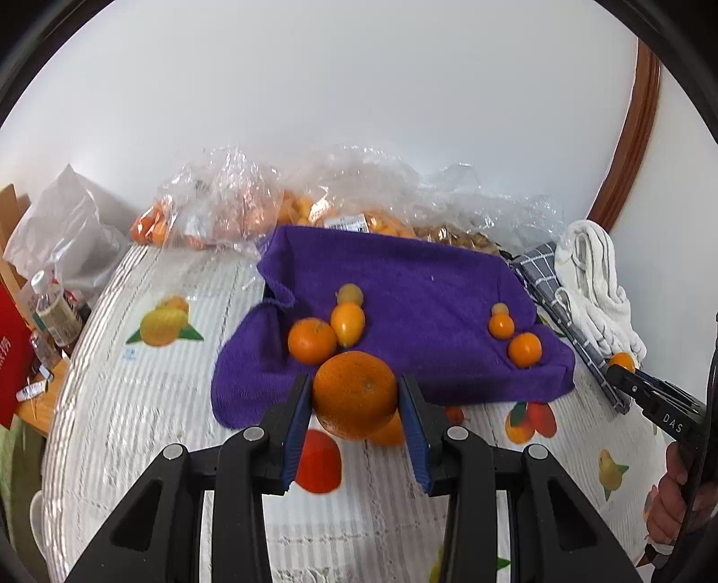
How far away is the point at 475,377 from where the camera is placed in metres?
0.215

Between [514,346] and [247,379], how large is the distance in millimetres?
266

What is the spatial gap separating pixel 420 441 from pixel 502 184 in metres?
0.534

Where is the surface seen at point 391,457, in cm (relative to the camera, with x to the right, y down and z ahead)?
(2.8, 11.5, 19.3)

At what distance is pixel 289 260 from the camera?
29.8cm

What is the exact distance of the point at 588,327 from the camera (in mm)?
309

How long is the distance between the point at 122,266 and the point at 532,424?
1.736 ft

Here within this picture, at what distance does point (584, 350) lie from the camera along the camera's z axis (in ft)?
1.006

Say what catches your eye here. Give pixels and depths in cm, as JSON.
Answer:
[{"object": "tablecloth", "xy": [148, 404], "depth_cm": 17.3}, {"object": "purple towel", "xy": [431, 287], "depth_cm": 33.8}, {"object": "large orange", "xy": [355, 395], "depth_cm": 10.6}]

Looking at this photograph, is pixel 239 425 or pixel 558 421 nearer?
pixel 239 425

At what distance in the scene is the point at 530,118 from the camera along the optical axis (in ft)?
1.102

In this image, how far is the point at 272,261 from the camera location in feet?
0.868

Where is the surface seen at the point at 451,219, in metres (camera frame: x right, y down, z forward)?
(0.148, -0.141, 0.389)

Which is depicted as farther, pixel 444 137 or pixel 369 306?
pixel 444 137

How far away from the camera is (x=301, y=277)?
304mm

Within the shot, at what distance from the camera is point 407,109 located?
0.336 m

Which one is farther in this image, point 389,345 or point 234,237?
point 234,237

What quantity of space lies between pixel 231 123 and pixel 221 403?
38.8 centimetres
